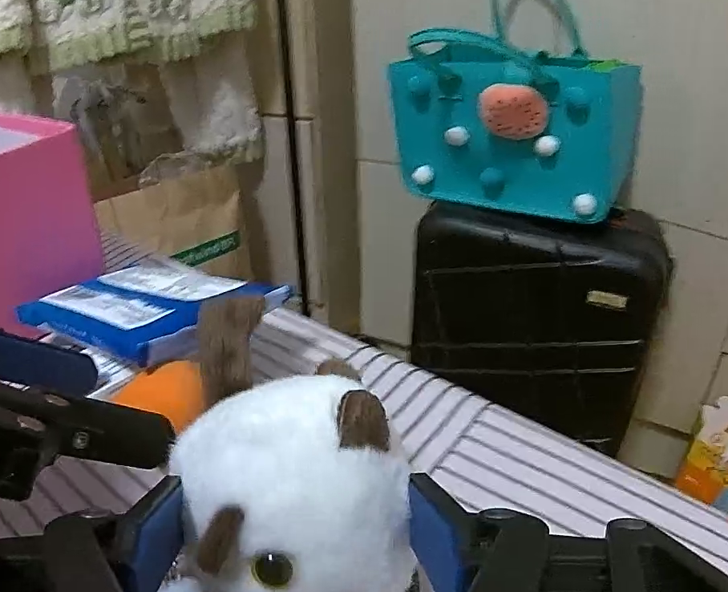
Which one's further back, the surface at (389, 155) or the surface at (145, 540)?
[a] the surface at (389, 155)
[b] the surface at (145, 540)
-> a
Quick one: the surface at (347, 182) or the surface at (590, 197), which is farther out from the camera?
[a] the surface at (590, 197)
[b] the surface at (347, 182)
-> b
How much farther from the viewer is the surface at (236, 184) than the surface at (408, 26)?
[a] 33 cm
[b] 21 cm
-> a
